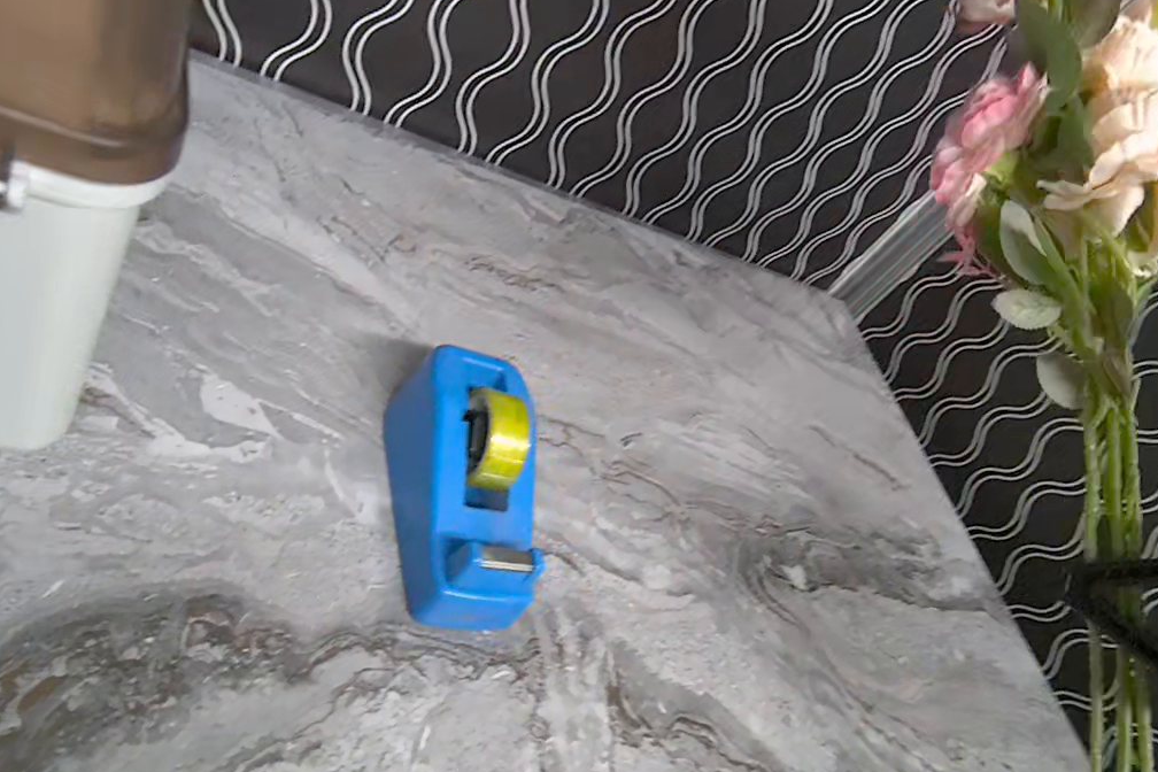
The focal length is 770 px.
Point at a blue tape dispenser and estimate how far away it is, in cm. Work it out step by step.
Position in the image: (462, 411)
Opposite edges: (453, 347), (474, 629)
Apparent size = sqrt((474 - 453)^2 + (629 - 347)^2) = 283 px
True size: about 11.7 cm
Distance from the camera = focal length * true size / apparent size = 770 * 11.7 / 283 = 31.8 cm
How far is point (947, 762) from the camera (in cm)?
50.9
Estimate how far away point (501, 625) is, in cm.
34.2
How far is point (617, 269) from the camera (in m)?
0.561
